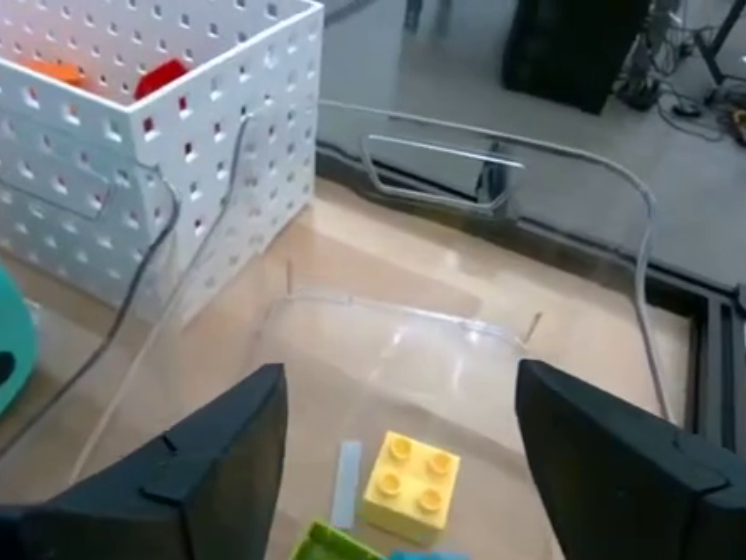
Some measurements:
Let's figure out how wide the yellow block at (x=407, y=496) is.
3.2 cm.
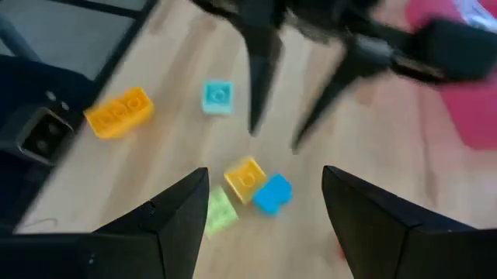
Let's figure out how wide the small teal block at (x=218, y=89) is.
3.1 cm.
